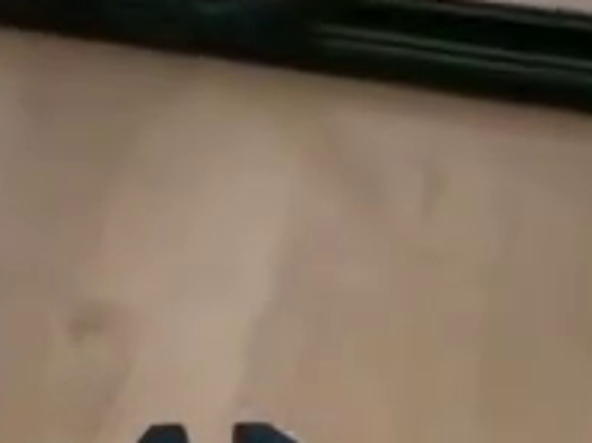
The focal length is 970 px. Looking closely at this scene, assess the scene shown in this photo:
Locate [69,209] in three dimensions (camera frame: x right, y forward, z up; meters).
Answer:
(-0.122, 0.511, 0.007)

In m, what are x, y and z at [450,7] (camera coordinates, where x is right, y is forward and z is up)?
(0.088, 0.607, 0.126)

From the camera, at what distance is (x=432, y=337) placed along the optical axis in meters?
0.47

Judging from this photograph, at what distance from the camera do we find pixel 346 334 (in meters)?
0.46

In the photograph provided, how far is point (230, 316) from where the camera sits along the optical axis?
464 millimetres

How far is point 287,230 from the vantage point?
0.51m

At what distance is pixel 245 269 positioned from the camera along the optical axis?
1.605 ft

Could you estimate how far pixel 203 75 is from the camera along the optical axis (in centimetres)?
61.5

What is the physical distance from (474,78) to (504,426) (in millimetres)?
235

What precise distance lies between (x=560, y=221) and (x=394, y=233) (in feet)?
0.29

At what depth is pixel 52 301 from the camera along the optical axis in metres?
0.46

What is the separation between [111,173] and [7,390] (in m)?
0.16

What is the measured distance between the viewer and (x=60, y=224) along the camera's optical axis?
1.647ft

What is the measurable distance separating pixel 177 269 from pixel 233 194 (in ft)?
0.22

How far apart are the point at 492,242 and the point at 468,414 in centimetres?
11.9

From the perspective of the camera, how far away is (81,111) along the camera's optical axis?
1.901 feet

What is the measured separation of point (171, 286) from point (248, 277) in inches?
1.54

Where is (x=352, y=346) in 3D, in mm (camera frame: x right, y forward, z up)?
(25, 457, -58)
